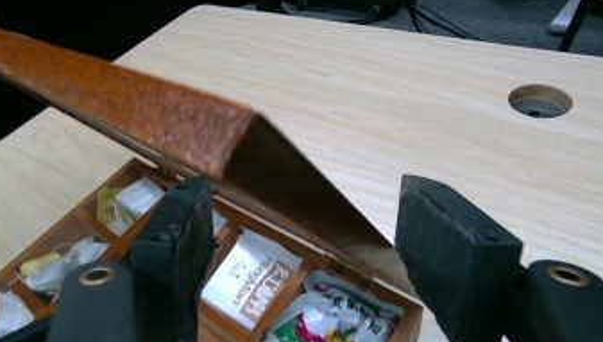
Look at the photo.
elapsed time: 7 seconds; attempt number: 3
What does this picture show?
It shows a gripper close to a partly open compartmented box of small packets on a pale tabletop.
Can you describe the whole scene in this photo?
A brown box with compartments sits partly open on a light wood-patterned table, with small packets and wrappers inside. Two dark gripper fingers reach in from the bottom of the view. Beyond the table there is a dark floor with some cables.
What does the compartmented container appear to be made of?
It appears to be made of wood.
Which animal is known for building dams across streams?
The beaver is known for building dams.
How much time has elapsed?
7 seconds
Between the similar white sachet near (251,276) and the packet near (335,330), what's closest to the camera?
packet
